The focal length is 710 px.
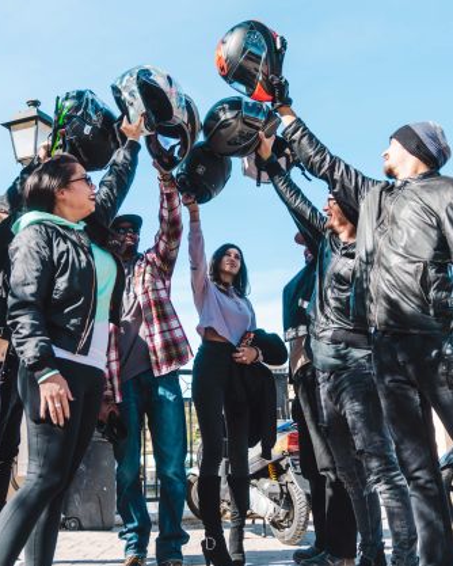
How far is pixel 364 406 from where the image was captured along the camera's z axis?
13.0 feet

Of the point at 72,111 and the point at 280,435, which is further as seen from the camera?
the point at 280,435

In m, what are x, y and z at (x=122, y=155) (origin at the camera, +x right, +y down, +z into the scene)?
(-0.55, -0.67, 3.77)

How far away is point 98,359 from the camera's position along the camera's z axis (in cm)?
317

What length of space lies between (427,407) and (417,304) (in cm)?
53

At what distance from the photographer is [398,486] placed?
3.63 metres

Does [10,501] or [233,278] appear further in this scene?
[233,278]

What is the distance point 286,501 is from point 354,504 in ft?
9.73

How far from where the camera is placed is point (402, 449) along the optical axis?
322 centimetres

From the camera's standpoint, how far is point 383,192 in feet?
11.4

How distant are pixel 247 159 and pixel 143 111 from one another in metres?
0.92

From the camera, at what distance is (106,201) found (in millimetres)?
3599

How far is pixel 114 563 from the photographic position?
5.59 m

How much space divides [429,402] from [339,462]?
1.36 meters

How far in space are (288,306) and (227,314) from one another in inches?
21.2

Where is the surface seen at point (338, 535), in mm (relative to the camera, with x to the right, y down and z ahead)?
(787, 1773, 4985)

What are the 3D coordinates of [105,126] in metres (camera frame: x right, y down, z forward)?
(-0.73, -0.93, 4.27)

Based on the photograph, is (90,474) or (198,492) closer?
(198,492)

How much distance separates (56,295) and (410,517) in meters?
2.07

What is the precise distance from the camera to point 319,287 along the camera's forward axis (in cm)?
452

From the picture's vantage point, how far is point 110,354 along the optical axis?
453 centimetres

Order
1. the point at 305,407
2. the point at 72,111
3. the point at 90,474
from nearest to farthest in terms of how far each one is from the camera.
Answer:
the point at 72,111, the point at 305,407, the point at 90,474

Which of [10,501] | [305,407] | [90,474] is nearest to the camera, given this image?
[10,501]
